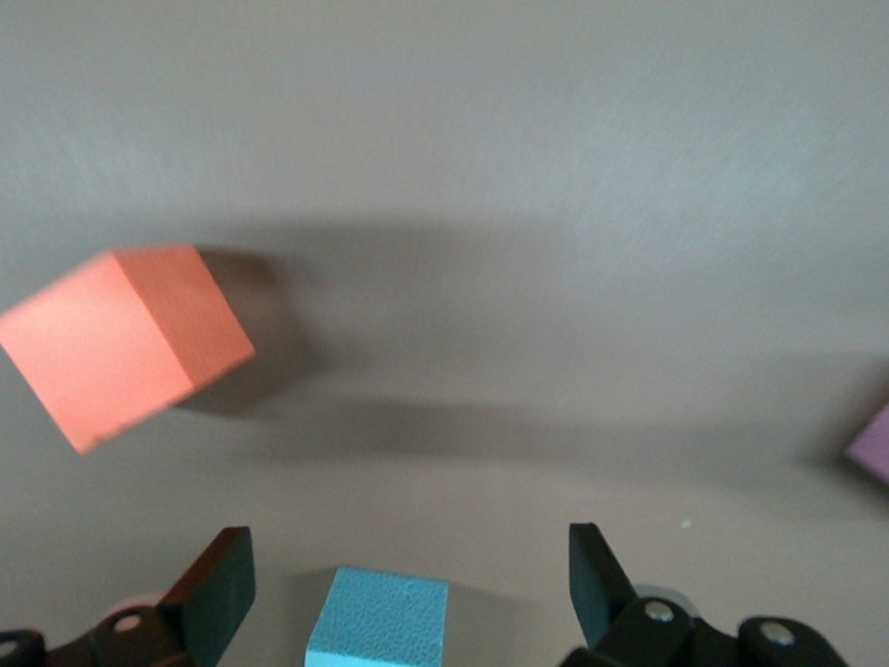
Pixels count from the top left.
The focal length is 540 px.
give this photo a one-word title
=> blocks
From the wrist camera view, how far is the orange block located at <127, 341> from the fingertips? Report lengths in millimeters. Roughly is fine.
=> Around 136 millimetres.
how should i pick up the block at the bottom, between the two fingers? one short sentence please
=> line the fingers up with two opposite sides and squeeze gently.
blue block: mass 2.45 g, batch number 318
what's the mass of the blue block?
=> 2.45 g
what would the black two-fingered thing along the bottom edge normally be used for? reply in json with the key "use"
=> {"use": "gripping and picking up objects"}
